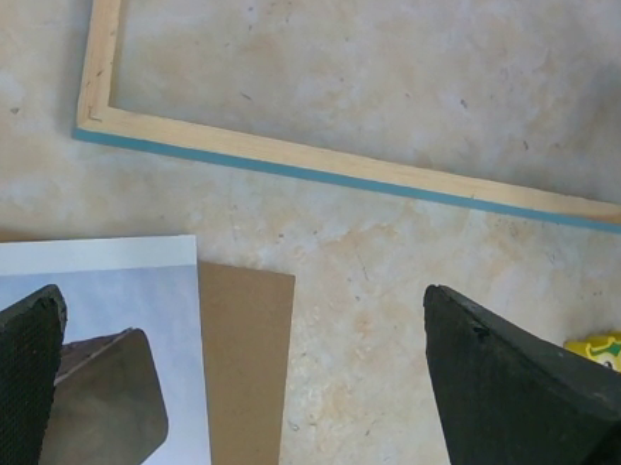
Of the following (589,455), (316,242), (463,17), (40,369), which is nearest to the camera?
(589,455)

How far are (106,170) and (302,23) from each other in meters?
0.156

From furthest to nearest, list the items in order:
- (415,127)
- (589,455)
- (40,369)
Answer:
(415,127) > (40,369) > (589,455)

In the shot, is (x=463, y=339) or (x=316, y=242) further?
(x=316, y=242)

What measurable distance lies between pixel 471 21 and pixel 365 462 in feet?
0.997

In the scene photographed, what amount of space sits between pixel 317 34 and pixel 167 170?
134 millimetres

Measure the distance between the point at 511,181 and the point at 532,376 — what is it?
359mm

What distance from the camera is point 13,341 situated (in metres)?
0.109

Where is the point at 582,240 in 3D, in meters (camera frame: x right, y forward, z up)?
(0.191, 0.455, -0.006)

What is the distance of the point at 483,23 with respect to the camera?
1.459ft

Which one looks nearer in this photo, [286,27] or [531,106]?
[286,27]

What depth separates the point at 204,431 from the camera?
1.046 ft

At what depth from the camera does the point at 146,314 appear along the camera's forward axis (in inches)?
12.30

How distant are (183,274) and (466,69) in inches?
9.69

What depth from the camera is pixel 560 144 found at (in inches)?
18.09

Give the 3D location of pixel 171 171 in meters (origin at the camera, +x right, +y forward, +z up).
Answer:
(-0.078, 0.334, 0.034)

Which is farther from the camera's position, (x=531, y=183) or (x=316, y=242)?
(x=531, y=183)

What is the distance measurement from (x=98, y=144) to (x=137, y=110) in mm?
30

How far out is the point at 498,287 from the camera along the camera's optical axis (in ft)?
1.371

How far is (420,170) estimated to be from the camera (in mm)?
379

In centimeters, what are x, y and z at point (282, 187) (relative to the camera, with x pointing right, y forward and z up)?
(-1.8, 36.1, 2.7)

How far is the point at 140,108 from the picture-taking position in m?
0.331

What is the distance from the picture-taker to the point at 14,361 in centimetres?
11.0
